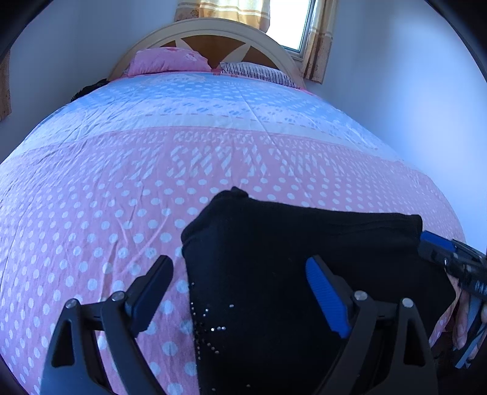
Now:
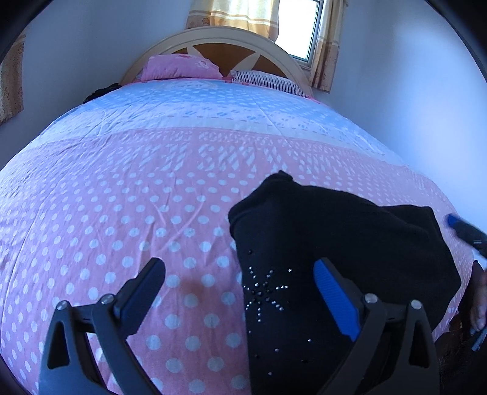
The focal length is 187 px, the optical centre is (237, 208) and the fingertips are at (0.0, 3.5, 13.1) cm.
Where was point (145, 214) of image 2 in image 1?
[109, 232]
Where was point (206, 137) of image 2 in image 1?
[181, 138]
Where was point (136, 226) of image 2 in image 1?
[100, 246]
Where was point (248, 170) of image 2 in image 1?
[222, 174]
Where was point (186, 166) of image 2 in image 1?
[155, 173]
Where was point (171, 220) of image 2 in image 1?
[134, 239]
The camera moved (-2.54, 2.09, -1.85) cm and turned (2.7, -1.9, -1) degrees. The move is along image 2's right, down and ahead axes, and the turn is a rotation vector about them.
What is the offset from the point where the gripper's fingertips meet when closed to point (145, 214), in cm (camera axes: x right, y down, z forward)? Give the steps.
Same point in image 1: (109, 232)
Lens distortion: too large to triangulate
Depth ≈ 16.2 cm
Right of the camera ≈ -8.8 cm
Down from the camera ≈ 0.6 cm
From the fingertips = (right, down, depth) − fingertips = (-8.8, 0.6, 16.2) − (0.0, 3.5, 13.1) = (-8.8, -2.9, 3.1) cm
Is that point where the fingertips would close? no
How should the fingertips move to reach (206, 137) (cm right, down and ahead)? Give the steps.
Same point in image 1: (181, 138)
Lens distortion: too large to triangulate
Depth ≈ 30.5 cm
Right of the camera ≈ -5.3 cm
Down from the camera ≈ -12.3 cm
From the fingertips = (right, down, depth) − fingertips = (-5.3, -12.3, 30.5) − (0.0, 3.5, 13.1) = (-5.3, -15.8, 17.4) cm
Is that point where the fingertips would close? no
